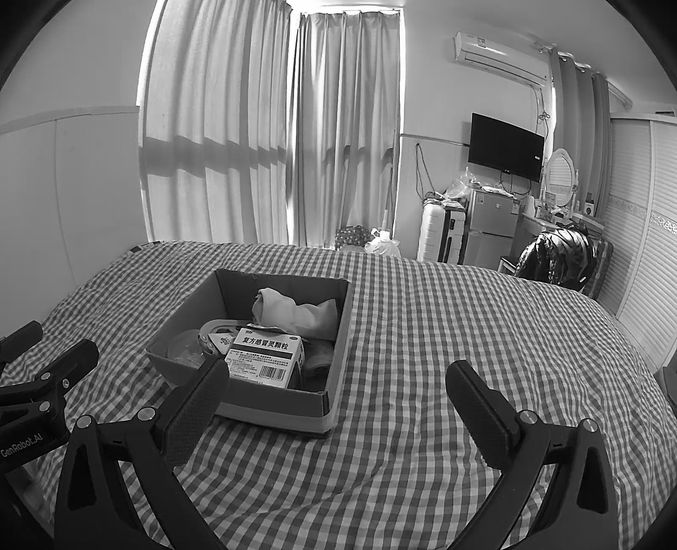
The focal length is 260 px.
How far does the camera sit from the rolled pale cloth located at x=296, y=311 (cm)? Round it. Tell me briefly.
35 centimeters or so.
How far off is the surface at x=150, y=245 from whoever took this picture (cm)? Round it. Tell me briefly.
Somewhere near 70 centimeters.
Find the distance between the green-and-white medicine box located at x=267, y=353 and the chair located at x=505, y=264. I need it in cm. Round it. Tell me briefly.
About 157 centimeters, straight-line.
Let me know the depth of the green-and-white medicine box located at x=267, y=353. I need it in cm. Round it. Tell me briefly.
Looks like 26 centimeters.
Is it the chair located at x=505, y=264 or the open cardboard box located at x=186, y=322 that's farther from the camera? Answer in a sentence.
The more distant is the chair.
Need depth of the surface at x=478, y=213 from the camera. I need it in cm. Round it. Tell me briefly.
About 160 centimeters from the camera.
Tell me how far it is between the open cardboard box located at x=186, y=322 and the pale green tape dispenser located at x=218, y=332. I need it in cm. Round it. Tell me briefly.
~6 centimeters
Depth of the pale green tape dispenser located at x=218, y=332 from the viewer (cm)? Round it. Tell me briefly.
Around 29 centimeters.
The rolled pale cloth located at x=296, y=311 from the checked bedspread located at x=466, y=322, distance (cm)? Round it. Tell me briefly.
About 29 centimeters, straight-line.
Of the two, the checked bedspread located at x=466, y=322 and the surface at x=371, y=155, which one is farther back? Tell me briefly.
The surface at x=371, y=155, by depth.
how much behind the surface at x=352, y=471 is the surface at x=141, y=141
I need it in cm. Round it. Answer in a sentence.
The surface at x=141, y=141 is farther by 39 centimeters.
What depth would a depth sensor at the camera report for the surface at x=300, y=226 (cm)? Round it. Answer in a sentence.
The surface at x=300, y=226 sits about 234 centimeters away.
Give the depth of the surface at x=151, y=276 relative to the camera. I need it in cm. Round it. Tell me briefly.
Somewhere near 54 centimeters.
